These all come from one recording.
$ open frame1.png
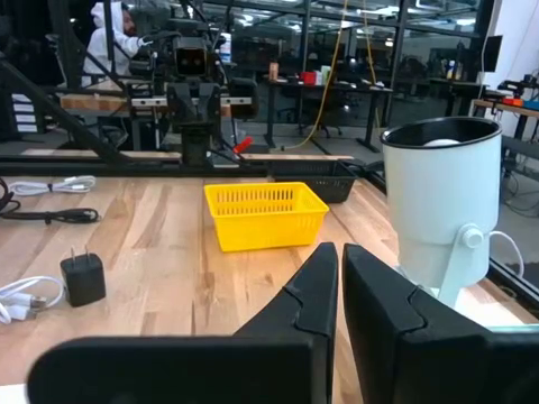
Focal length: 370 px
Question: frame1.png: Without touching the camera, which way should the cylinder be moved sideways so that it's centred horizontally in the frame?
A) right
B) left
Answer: B

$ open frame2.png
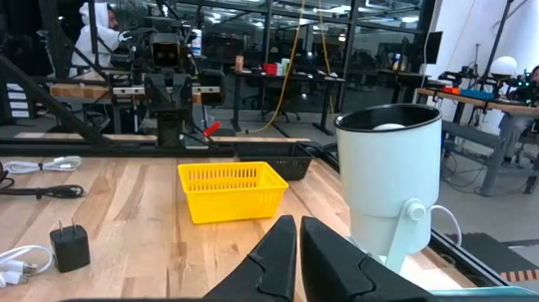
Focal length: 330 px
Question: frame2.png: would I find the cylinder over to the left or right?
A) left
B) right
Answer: B

